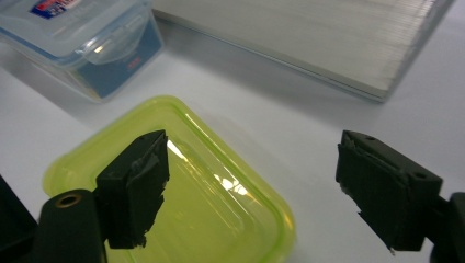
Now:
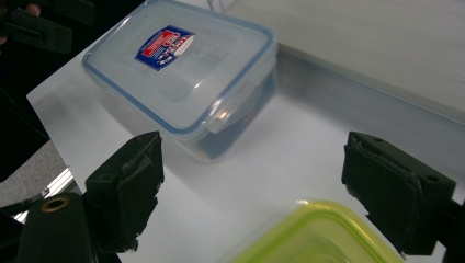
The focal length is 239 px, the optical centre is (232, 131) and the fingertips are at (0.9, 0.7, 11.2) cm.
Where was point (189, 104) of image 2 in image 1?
[70, 41]
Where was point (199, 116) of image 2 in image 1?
[75, 48]
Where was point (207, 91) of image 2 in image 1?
[86, 32]
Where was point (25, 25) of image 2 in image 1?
out of view
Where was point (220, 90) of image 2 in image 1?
[98, 30]
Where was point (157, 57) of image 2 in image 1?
[49, 10]
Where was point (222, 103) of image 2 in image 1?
[97, 39]
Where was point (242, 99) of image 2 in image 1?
[118, 40]
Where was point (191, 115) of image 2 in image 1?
[69, 48]
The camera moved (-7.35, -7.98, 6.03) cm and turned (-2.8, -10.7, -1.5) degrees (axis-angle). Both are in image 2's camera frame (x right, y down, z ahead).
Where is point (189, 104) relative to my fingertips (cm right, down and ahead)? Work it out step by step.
Match in image 1: (70, 41)
Lens distortion: small
With the camera's turn undone = (70, 41) rotated by (2.8, 10.7, 1.5) degrees = (128, 34)
Shift in y = 34 - 104 = -70 px
Pixels from centre = 34 - 131 = -97 px
Depth = (focal length * move down - pixels from centre * move ahead) / shift = (239 * (-7.98) - (-97) * 6.03) / (-70) = (-1907.22 - (-584.91)) / (-70) = -1322.31 / (-70) = 18.9 cm
Right of the camera = (x - centre x) * depth / focal length = (189 - 232) * 18.9 / 239 = -3.4 cm
Down from the camera = (y - centre y) * depth / focal length = (104 - 131) * 18.9 / 239 = -2.1 cm
Offset = (right, down, depth) - fingertips = (-3.4, -2.1, 18.9) - (0.9, 0.7, 11.2) = (-4.3, -2.8, 7.7) cm
Between the fingers? no
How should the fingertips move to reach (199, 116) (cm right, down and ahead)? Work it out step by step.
Match in image 1: (75, 48)
Lens distortion: small
With the camera's turn undone = (75, 48) rotated by (2.8, 10.7, 1.5) degrees = (133, 40)
Shift in y = 40 - 116 = -76 px
Pixels from centre = 40 - 131 = -91 px
Depth = (focal length * move down - pixels from centre * move ahead) / shift = (239 * (-7.98) - (-91) * 6.03) / (-76) = (-1907.22 - (-548.73)) / (-76) = -1358.49 / (-76) = 17.9 cm
Right of the camera = (x - centre x) * depth / focal length = (199 - 232) * 17.9 / 239 = -2.5 cm
Down from the camera = (y - centre y) * depth / focal length = (116 - 131) * 17.9 / 239 = -1.1 cm
Offset = (right, down, depth) - fingertips = (-2.5, -1.1, 17.9) - (0.9, 0.7, 11.2) = (-3.4, -1.8, 6.7) cm
Between the fingers? no
